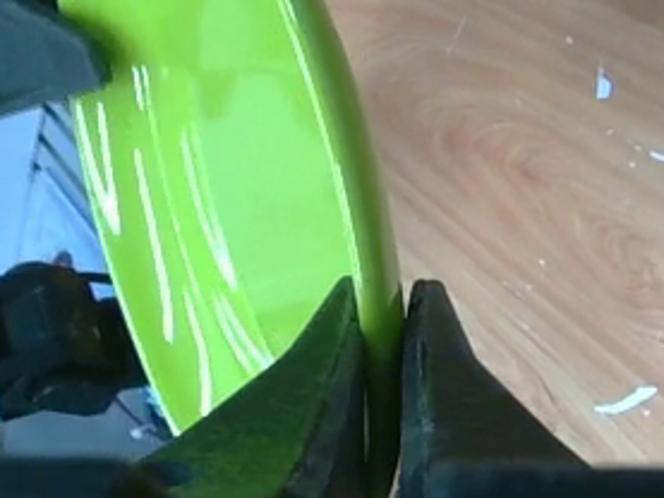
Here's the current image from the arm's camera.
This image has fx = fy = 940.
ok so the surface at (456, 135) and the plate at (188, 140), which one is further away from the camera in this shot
the surface at (456, 135)
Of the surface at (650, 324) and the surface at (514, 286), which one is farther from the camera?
the surface at (514, 286)
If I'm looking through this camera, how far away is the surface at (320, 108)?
12 centimeters
